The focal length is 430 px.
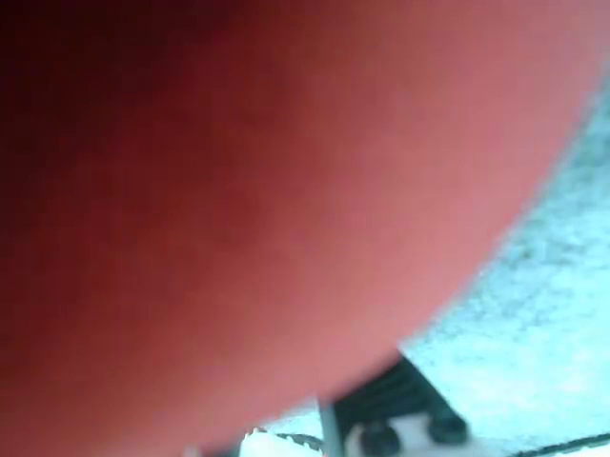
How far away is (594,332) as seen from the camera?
0.144 metres

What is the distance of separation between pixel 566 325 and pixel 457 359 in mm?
43

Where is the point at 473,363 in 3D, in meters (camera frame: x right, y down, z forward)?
(0.068, 0.053, 0.171)

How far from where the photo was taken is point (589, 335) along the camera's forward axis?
0.146 meters

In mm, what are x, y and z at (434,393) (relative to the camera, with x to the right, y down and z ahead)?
(26, 32, 86)

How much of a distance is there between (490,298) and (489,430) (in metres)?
0.129

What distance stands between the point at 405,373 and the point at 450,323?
0.213ft

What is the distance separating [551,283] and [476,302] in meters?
0.022

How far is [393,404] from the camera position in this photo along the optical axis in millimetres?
84

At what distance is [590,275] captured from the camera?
0.121 m

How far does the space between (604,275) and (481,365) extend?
0.066 m

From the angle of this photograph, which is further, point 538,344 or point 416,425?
point 538,344

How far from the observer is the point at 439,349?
166 millimetres

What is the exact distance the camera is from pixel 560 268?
0.393 ft

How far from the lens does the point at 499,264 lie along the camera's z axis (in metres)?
0.122

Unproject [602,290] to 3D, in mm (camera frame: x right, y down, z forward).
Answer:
(88, 18, 126)

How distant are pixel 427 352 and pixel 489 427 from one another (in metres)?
0.087

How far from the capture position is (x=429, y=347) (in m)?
0.165

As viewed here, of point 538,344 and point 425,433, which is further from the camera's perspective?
point 538,344

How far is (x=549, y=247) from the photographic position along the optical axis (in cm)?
11.4
